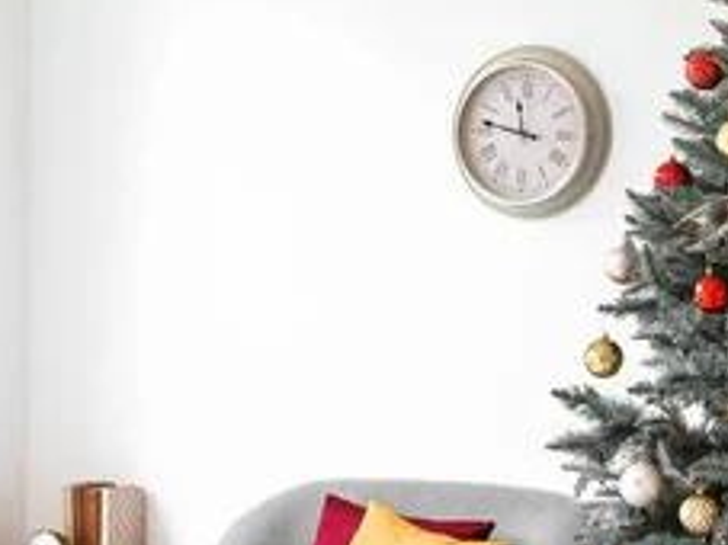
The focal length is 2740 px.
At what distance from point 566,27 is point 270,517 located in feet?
3.87

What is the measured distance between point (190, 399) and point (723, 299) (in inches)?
68.4

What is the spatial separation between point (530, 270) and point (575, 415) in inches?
21.2

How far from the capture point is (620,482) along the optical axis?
4756 mm

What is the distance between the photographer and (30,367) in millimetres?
6271

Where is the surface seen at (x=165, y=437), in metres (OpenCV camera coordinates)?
(-0.44, 0.37, 6.11)

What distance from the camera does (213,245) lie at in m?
6.05

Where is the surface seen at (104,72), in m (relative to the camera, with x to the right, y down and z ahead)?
(-0.59, -0.45, 6.20)

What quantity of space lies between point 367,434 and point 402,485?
0.24m

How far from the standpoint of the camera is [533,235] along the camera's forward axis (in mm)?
5683

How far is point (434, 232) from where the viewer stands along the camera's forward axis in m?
5.79

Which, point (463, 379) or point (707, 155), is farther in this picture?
point (463, 379)

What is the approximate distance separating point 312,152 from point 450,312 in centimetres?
48

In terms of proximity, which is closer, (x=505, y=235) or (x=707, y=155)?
(x=707, y=155)

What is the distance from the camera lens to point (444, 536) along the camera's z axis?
539cm

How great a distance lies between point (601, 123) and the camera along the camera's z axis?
5.60 meters

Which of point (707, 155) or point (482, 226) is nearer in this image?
point (707, 155)

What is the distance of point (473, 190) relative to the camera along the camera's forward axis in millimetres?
5734

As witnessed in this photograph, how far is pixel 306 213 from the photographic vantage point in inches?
234

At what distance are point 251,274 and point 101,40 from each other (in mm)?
667

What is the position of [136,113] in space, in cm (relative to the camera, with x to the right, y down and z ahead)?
(-51, -36, 616)
